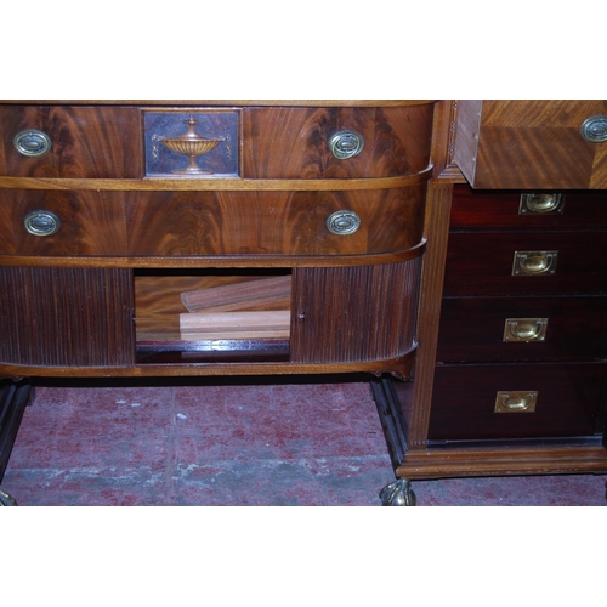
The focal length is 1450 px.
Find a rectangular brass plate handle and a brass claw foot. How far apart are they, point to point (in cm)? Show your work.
Rectangular brass plate handle: at (525, 329), depth: about 293.3 cm
Brass claw foot: at (398, 494), depth: about 304.8 cm
Gap in the image plane: about 42.8 cm
Depth gap = 304.8 - 293.3 = 11.5 cm
Straight-line distance = sqrt(gap in the image plane^2 + depth gap^2) = sqrt(42.8^2 + 11.5^2) = 44.3 cm
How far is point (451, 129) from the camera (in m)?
2.766
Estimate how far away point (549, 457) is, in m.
3.065
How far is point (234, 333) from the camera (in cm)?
302.0
